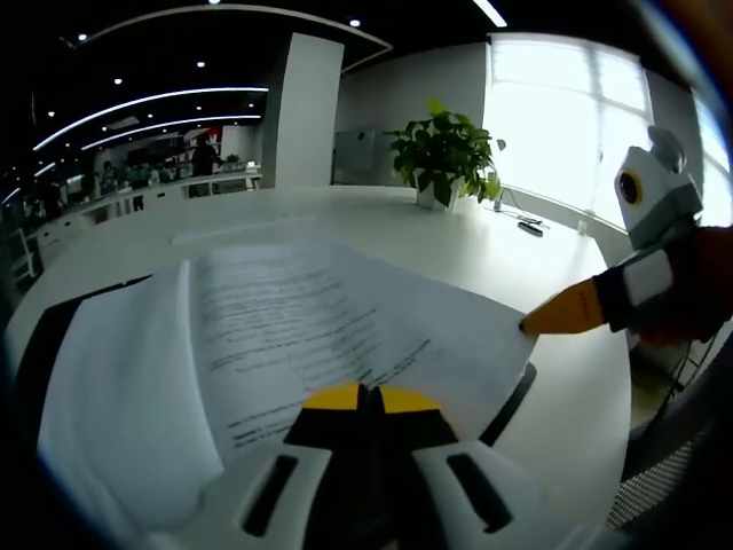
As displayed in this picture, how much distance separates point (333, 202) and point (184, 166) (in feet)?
14.420

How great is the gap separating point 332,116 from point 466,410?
314.0cm

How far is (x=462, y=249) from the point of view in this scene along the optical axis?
39.1cm

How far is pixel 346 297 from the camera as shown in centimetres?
20.2

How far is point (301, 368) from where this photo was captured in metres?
0.126

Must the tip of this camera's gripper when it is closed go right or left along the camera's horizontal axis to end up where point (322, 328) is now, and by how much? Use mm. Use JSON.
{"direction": "left", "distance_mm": 36}

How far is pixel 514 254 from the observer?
1.336ft

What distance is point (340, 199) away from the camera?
28.28 inches

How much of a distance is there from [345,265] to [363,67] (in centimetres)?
419.6

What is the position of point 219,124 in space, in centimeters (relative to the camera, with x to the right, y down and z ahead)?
(-394.9, -394.7, 450.0)

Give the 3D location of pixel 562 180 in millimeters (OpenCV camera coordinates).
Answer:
(1651, -805, 1450)

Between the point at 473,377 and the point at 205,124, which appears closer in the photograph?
the point at 473,377

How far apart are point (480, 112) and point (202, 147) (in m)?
4.244

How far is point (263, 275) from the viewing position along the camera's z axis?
218 mm

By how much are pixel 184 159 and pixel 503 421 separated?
210.86 inches

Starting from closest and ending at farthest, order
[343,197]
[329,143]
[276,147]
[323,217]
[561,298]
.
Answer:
[561,298] → [323,217] → [343,197] → [276,147] → [329,143]

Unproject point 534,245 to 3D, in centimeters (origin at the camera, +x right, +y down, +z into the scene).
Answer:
(41.4, -7.3, 50.2)

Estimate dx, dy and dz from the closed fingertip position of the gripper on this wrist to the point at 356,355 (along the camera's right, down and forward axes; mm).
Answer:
(-11, -9, 25)

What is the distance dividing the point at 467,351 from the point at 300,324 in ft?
0.373

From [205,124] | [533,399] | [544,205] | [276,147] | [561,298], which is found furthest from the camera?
[205,124]

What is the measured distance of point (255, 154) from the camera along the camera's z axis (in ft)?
18.038

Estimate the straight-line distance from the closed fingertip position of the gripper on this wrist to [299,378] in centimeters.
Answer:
4.2

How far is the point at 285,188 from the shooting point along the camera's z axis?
91.4cm

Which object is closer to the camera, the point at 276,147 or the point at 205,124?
the point at 276,147

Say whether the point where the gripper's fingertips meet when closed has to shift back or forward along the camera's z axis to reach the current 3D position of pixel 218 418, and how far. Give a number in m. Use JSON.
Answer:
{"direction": "back", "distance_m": 0.031}

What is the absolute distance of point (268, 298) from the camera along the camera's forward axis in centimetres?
18.5

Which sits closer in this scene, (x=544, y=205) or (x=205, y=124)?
(x=544, y=205)
